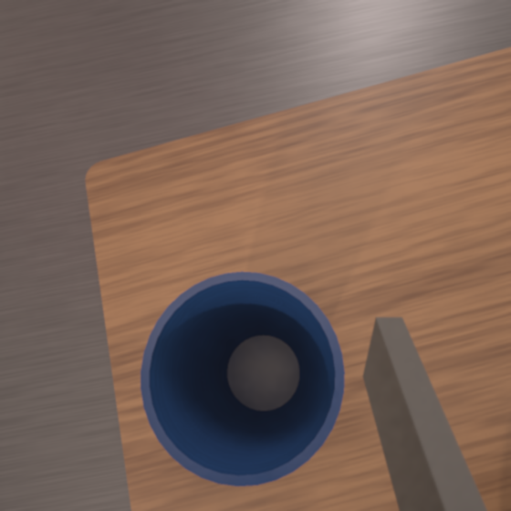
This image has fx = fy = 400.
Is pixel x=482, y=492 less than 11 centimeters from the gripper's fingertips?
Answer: no
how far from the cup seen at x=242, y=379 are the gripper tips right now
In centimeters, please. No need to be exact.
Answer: Approximately 15 centimeters.
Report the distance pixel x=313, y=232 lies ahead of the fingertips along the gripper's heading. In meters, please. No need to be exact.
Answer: 0.16 meters more.
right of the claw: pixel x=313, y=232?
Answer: yes
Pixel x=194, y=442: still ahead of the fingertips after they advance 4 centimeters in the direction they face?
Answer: no
